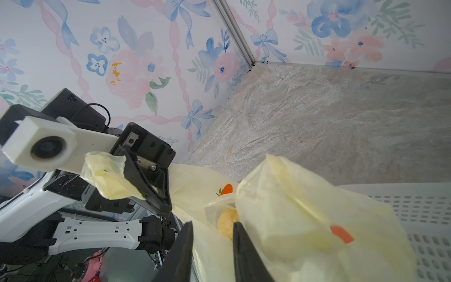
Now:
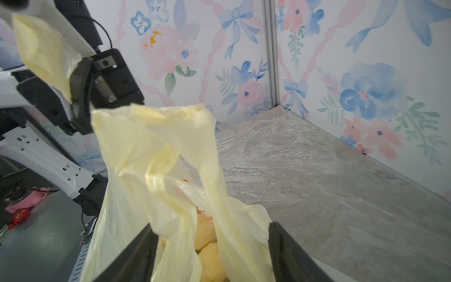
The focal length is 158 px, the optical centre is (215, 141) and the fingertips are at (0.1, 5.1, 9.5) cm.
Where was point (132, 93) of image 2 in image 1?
[163, 150]
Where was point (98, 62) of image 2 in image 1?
[126, 144]
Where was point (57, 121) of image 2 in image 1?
[118, 208]
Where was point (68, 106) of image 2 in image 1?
[144, 203]
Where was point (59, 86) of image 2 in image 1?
[131, 193]
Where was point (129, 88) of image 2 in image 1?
[158, 147]
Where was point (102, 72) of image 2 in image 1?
[135, 151]
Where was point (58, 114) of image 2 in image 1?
[119, 205]
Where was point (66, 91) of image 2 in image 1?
[137, 192]
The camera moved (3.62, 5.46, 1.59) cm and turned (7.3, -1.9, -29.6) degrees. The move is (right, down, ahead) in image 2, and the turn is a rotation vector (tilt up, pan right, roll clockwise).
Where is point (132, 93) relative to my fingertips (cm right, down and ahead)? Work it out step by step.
In image 1: (163, 150)
Lens distortion: small, but non-square pixels can throw off triangulation
Depth ≈ 19.9 cm
Right of the camera ≈ -10.5 cm
Down from the camera ≈ -5.6 cm
Offset = (right, down, depth) − fingertips = (-10.5, -5.6, 19.9) − (0.1, 5.1, 9.5) = (-10.6, -10.7, 10.4) cm
Would the fingertips close on that exact spot? no
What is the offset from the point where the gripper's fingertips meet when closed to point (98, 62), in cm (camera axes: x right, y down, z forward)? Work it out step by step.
In image 1: (126, 144)
Lens distortion: small, but non-square pixels can throw off triangulation
Depth ≈ 17.9 cm
Right of the camera ≈ -13.3 cm
Down from the camera ≈ -8.3 cm
Offset = (right, down, depth) − fingertips = (-13.3, -8.3, 17.9) − (0.1, 5.1, 9.5) = (-13.4, -13.4, 8.4) cm
Would the fingertips close on that exact spot? no
